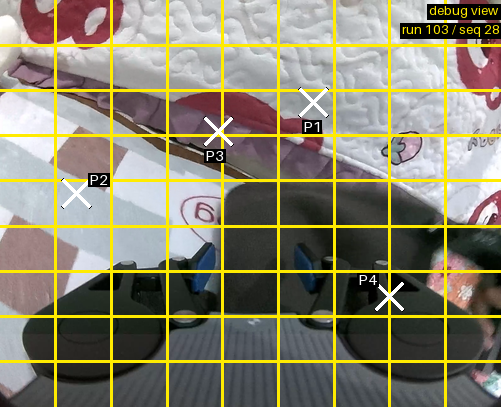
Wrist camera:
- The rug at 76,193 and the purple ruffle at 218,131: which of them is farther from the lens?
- The purple ruffle.
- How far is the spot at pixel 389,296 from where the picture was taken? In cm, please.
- 6.4 cm.
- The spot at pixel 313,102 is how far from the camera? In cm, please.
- 25.4 cm.
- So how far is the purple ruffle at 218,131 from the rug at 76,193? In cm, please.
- 17.9 cm.
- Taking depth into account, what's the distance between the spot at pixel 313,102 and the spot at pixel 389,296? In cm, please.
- 24.4 cm.
